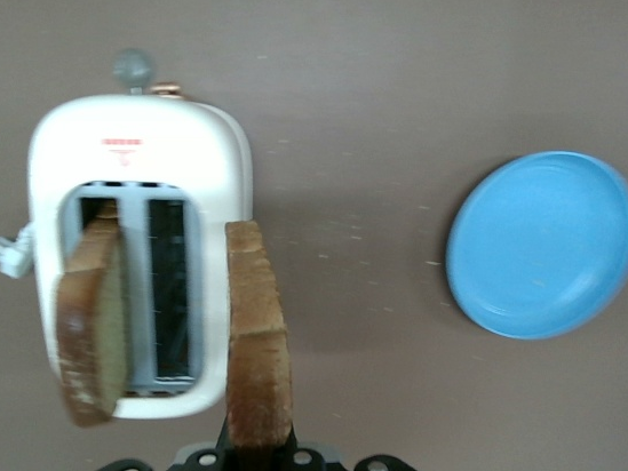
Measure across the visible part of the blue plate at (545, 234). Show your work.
Physical size ≈ 19.7 cm
Edge pixels: (543, 152), (543, 337)
Size in the image = 337 - 152 = 185 px
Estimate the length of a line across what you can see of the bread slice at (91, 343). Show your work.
Physical size ≈ 11.0 cm
Edge pixels: (85, 229), (96, 423)
Size in the image = √((96 - 85)² + (423 - 229)²) = 194 px
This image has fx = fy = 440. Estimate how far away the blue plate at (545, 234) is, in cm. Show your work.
Depth = focal length · physical size / size in the image = 440 · 19.7 / 185 = 46.9 cm
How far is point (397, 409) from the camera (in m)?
0.516
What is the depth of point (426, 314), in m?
0.485
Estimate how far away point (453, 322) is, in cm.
49.0
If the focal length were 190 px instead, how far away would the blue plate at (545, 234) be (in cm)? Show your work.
Depth = focal length · physical size / size in the image = 190 · 19.7 / 185 = 20.2 cm
